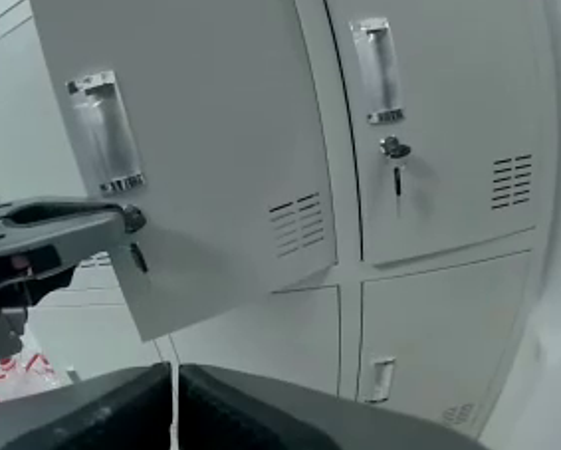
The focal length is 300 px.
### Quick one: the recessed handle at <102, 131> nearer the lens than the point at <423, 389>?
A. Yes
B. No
A

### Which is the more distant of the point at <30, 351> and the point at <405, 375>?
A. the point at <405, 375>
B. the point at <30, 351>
B

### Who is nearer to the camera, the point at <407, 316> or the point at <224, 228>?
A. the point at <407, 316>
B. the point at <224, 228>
B

